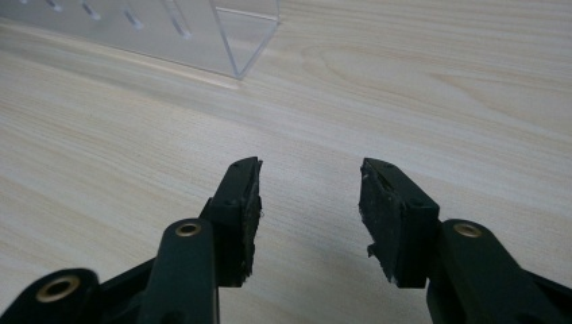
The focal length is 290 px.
When you look at this photo, can you tell me which of the two, the point at column 479, row 219 or the point at column 186, row 130, is positioned farther away from the camera that took it?
the point at column 186, row 130
Which of the point at column 444, row 238 and the point at column 289, row 72 is the camera farther from?
the point at column 289, row 72
Am I right that the point at column 72, row 174 is closer to the camera than the point at column 242, row 200, or not?
no
Find the depth of the point at column 128, row 281.
6.3 centimeters
Calculate the distance from the point at column 128, row 281 to the point at column 444, row 238.
7.1 centimeters
What's the distance between the point at column 289, row 72 and the point at column 186, row 130?
7.6 centimeters
